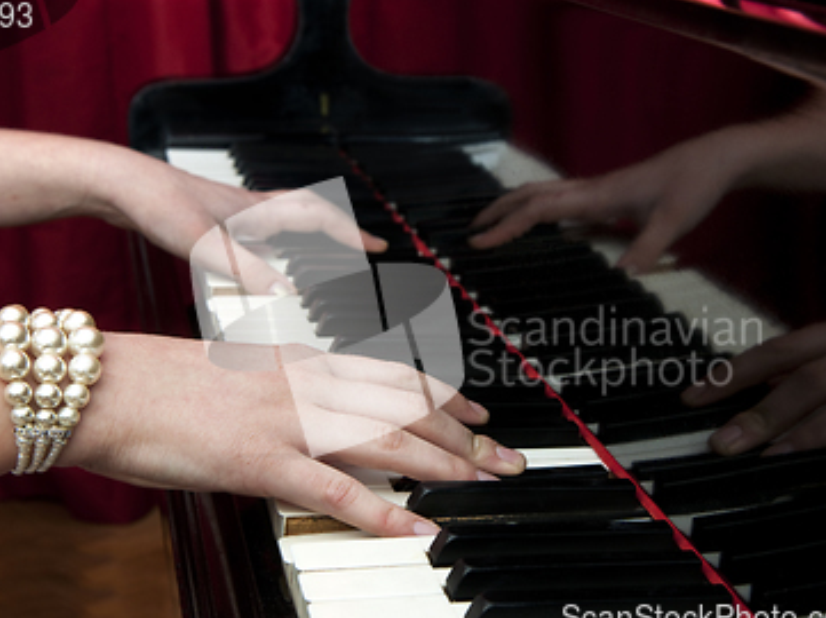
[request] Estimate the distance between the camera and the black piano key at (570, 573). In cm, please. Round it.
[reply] Approx. 52 cm
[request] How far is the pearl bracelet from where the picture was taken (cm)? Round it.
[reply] Approx. 54 cm
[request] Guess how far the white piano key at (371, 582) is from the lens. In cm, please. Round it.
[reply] Approx. 51 cm
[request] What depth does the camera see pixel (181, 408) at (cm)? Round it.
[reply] Approx. 56 cm
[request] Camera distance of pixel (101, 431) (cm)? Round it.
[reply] Approx. 55 cm
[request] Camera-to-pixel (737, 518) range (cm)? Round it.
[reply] Approx. 54 cm
